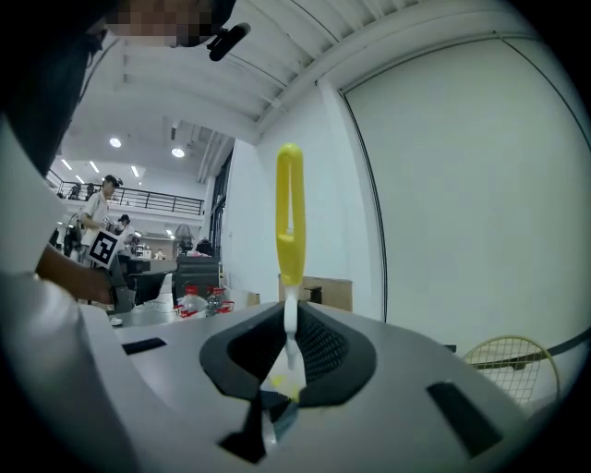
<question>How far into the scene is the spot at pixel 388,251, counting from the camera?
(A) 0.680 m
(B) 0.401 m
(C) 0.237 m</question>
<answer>A</answer>
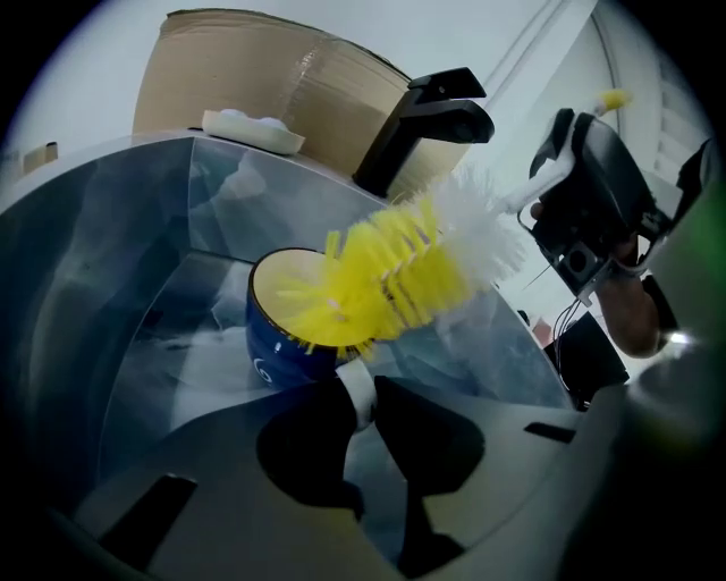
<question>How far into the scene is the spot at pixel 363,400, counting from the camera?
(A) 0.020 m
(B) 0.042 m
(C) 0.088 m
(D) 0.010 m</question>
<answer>C</answer>
